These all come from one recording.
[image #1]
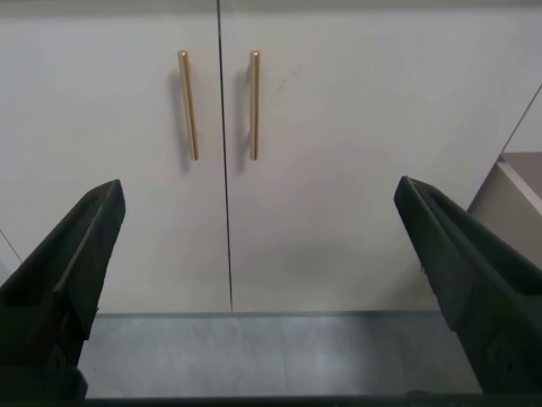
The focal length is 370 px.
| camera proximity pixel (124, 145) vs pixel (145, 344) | Pixel (124, 145). |
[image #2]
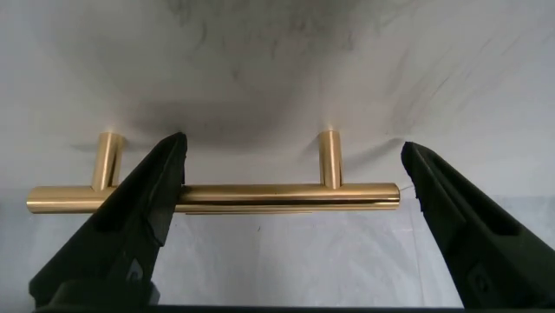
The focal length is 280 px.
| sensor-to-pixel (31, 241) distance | 498 mm. |
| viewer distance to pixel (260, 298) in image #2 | 489 mm. |
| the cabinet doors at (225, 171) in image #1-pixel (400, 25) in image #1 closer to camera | Pixel (400, 25) in image #1. |
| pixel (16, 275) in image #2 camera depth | 484 mm. |
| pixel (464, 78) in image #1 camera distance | 479 mm. |
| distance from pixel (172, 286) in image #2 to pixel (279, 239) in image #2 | 201 mm. |
